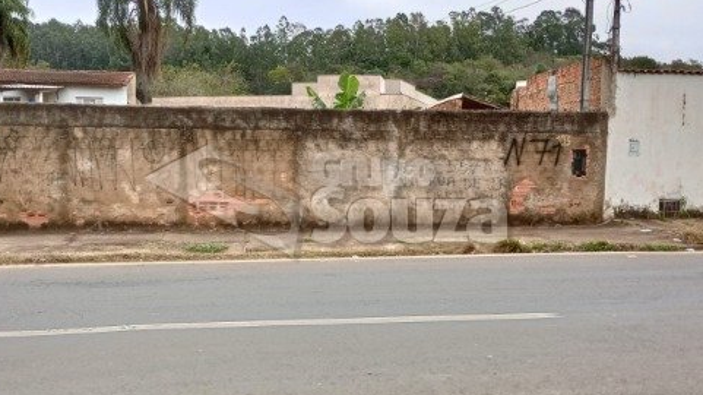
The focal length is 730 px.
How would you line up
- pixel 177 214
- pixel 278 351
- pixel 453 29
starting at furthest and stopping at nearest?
pixel 453 29 → pixel 177 214 → pixel 278 351

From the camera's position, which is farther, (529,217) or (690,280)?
(529,217)

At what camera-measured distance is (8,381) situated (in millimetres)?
5044

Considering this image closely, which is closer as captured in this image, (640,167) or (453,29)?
(640,167)

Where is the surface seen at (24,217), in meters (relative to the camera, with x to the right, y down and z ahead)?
(-5.97, 0.36, 13.07)

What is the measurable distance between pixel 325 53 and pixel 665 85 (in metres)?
59.4

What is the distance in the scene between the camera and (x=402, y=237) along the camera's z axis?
13.1 meters

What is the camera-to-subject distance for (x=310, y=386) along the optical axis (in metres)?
4.99

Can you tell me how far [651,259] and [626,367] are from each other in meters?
5.92

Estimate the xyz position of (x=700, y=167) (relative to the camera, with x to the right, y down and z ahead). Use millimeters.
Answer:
(7425, -636, 15715)

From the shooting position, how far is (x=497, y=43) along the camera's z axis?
6683 cm

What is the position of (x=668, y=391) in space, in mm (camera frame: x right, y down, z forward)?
(2171, 1327, 5039)

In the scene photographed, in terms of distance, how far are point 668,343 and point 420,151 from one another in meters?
8.31

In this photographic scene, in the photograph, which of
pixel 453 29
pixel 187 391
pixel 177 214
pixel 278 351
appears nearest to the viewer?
pixel 187 391

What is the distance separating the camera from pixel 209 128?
13.5 metres

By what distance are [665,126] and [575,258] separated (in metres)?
6.13

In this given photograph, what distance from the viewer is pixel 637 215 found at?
15.5m

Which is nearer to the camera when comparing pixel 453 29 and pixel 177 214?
pixel 177 214

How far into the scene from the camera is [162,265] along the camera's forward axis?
33.3ft

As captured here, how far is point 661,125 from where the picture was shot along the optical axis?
15570 millimetres

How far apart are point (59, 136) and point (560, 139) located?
31.5 ft

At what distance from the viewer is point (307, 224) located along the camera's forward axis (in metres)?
13.9

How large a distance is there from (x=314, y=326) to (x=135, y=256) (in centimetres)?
513
